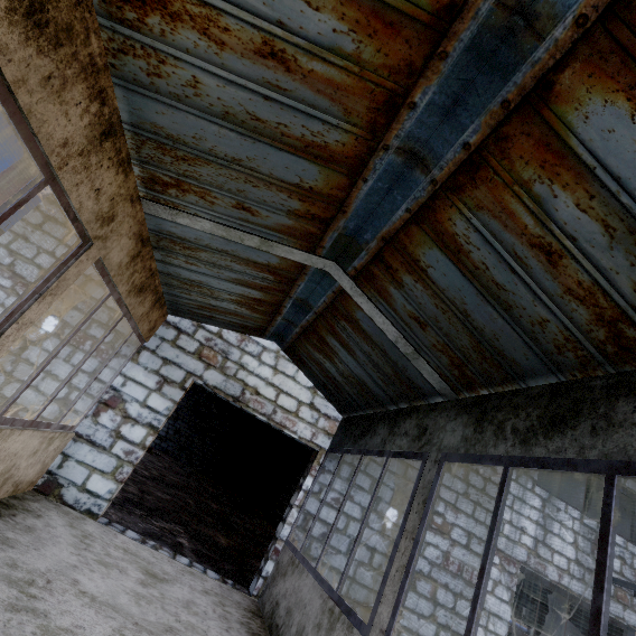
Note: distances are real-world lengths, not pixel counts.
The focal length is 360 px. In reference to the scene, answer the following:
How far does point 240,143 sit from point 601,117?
1958mm

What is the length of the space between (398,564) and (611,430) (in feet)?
6.45

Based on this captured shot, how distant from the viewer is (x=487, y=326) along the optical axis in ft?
8.70

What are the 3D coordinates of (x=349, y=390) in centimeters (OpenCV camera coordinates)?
(49, 108, 533)

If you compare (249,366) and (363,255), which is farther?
(249,366)

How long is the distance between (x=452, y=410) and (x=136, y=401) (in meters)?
4.56

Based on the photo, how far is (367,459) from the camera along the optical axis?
20.5ft

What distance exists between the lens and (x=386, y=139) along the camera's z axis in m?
2.15

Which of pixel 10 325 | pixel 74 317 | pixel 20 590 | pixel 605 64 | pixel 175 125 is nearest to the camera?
pixel 605 64

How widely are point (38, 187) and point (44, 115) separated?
442mm

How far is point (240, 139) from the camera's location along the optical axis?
2.36 m

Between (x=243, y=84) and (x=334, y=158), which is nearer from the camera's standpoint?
(x=243, y=84)

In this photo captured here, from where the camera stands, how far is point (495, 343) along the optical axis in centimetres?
270

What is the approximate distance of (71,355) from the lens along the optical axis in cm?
542

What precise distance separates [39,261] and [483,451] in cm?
661

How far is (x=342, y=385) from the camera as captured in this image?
17.8ft

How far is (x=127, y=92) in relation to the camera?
2.19 m

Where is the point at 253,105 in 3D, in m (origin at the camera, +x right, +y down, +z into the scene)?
(-0.37, -1.24, 2.11)

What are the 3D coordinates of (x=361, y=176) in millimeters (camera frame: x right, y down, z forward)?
(300, -970, 2454)

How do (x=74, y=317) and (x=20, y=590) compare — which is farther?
(x=74, y=317)

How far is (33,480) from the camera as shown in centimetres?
467

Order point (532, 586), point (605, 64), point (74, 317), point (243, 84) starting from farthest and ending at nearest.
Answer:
point (532, 586) → point (74, 317) → point (243, 84) → point (605, 64)

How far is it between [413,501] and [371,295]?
6.32 ft
